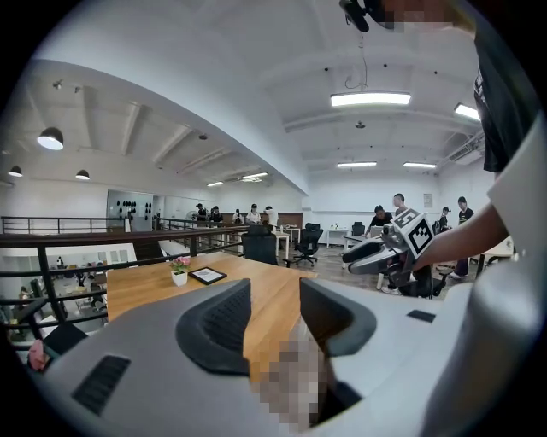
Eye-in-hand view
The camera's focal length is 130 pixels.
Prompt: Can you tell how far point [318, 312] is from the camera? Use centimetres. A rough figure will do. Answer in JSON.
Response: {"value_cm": 7}

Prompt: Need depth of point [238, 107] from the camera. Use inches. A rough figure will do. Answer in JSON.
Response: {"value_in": 59}

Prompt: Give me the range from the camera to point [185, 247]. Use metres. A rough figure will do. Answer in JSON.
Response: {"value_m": 3.47}

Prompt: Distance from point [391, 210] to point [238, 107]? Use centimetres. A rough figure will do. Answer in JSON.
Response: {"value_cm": 572}

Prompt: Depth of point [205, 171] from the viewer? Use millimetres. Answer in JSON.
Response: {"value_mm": 5394}

